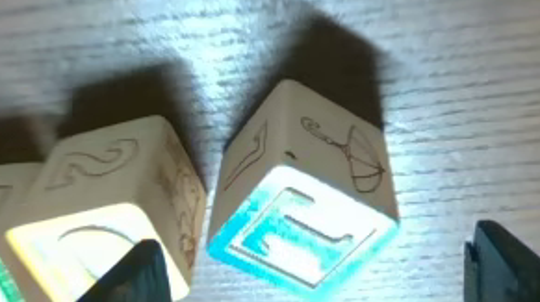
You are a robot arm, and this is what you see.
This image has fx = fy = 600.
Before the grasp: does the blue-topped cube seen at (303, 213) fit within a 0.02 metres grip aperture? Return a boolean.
False

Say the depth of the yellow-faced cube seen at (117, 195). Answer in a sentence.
The camera is 0.122 metres from the yellow-faced cube seen at (117, 195).

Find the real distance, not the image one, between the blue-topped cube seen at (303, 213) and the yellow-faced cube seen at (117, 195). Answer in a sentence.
They're about 0.038 metres apart.

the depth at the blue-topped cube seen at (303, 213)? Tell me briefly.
0.120 metres from the camera.

